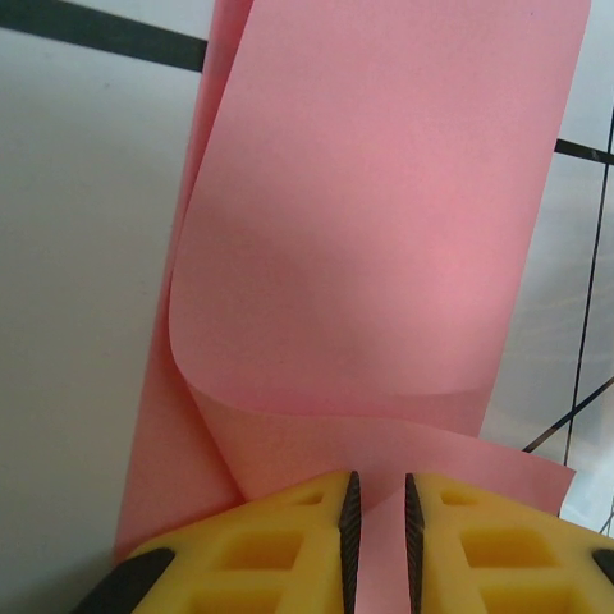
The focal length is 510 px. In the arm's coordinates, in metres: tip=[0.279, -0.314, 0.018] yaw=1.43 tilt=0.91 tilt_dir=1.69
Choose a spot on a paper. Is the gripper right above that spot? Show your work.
Paper: at (377, 230)
Going straight down, the gripper lands at: (368, 487)
Gap right in the image ~ 0.009 m
Gap up in the image ~ 0.047 m
Image right, in the arm's axes = (cos(yaw), sin(yaw)) = (cos(1.43), sin(1.43)) = (0.140, 0.990)
Image up, in the arm's axes = (-sin(yaw), cos(yaw)) = (-0.990, 0.140)
Move = gap right * image right + gap up * image up = 0.009 * (0.140, 0.990) + 0.047 * (-0.990, 0.140) = (-0.045, 0.015) m
New position = tip + move = (0.279, -0.314) + (-0.045, 0.015) = (0.234, -0.299) m
Length of the move = sqrt((-0.045)**2 + 0.015**2) = 0.047 m
Lined up (within 0.02 m)? 0.047 >= 0.02, so no
